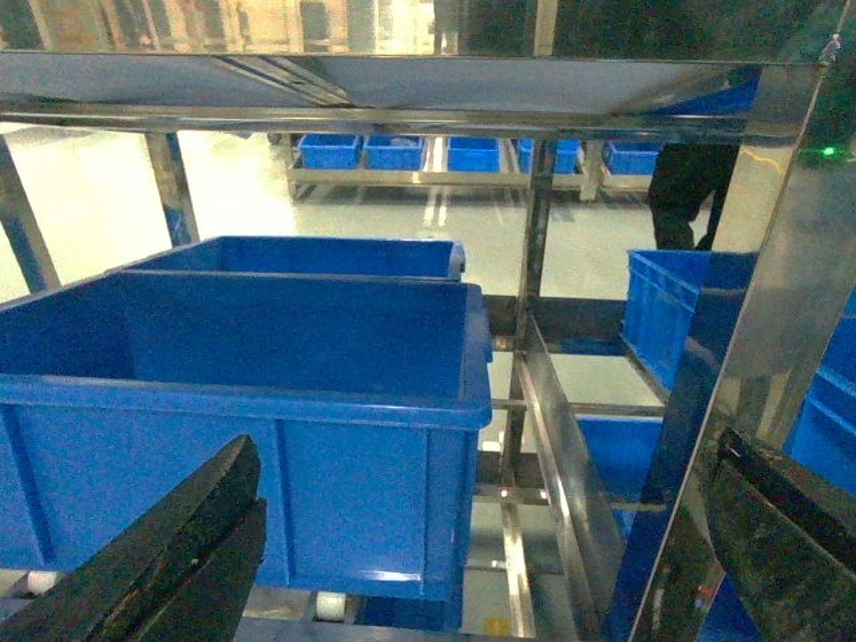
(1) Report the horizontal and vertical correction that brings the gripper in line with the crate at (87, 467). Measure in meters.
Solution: left 0.268, down 0.218
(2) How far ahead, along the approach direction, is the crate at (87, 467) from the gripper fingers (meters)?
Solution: 0.218
